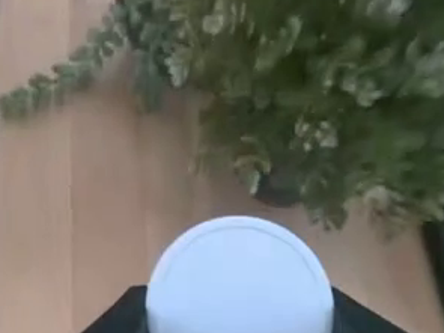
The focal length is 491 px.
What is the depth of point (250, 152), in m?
0.202
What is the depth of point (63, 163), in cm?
33.3
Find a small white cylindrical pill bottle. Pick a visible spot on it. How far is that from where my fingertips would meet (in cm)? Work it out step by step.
Where the fingertips would meet: pixel (222, 323), depth ≈ 10.9 cm
Small white cylindrical pill bottle: pixel (241, 314), depth ≈ 9.0 cm
Forward = object depth − fingertip depth = 9.0 − 10.9 = -1.9 cm
Right of the fingertips ≈ 0.2 cm
Down from the fingertips ≈ -0.5 cm
Straight-line distance = √(forward² + right² + down²) = √((-1.9)² + 0.2² + (-0.5)²) = 2.0 cm
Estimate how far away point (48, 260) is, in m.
0.308
